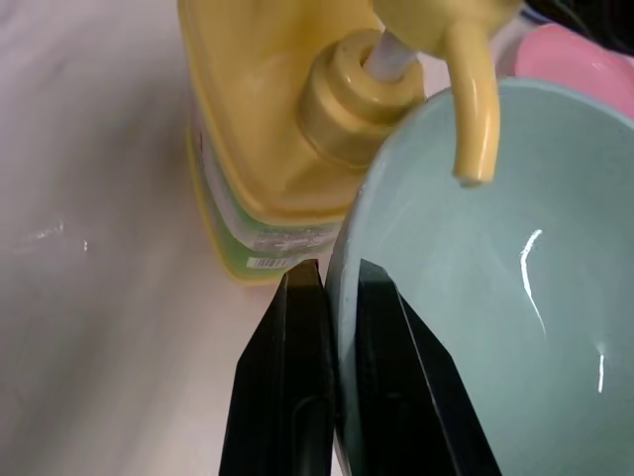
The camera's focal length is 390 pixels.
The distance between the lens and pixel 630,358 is 14 centimetres.
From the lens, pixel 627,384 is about 13 centimetres away.
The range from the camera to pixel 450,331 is 13 centimetres.
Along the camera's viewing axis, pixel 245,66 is 13 centimetres out.
